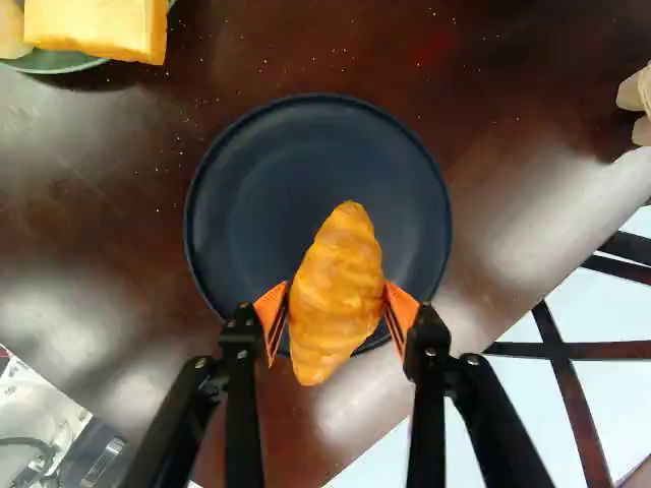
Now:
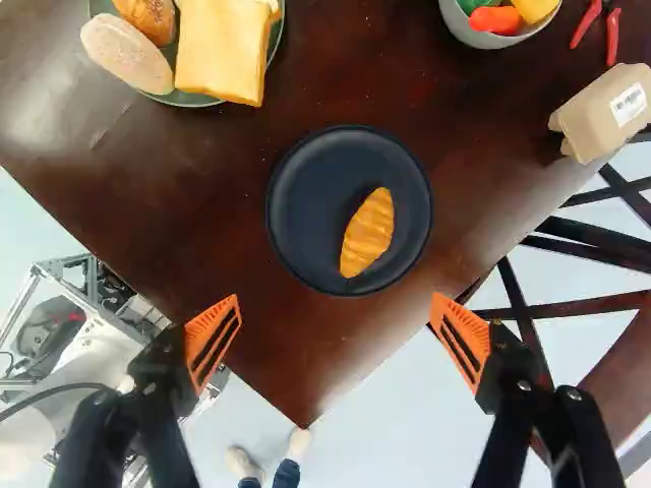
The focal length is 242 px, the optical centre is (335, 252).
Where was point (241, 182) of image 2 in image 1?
[148, 189]
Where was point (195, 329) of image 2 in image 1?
moved
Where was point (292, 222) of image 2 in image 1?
[231, 249]
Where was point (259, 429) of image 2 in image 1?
hidden
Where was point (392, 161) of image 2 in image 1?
[386, 152]
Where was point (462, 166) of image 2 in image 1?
[493, 160]
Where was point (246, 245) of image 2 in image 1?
[163, 285]
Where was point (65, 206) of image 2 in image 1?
out of view
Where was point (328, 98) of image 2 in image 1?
[281, 52]
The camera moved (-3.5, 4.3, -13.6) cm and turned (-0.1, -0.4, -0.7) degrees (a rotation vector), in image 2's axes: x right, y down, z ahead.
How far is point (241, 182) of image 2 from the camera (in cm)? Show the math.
Match in image 1: (148, 189)
Lens distortion: small
Corrected for the turn = (148, 189) rotated by (0.1, 0.4, 0.7) degrees = (151, 187)
Shift in x = 151 - 241 = -90 px
Pixels from centre = 151 - 335 = -184 px
Depth = (focal length * move right - pixels from centre * move ahead) / shift = (242 * (-3.5) - (-184) * (-13.6)) / (-90) = (-847 - 2502.4) / (-90) = -3349.4 / (-90) = 37.2 cm
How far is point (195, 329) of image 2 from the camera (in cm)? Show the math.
Match in image 1: it moved, so can't triangulate
Estimated depth: about 13.7 cm
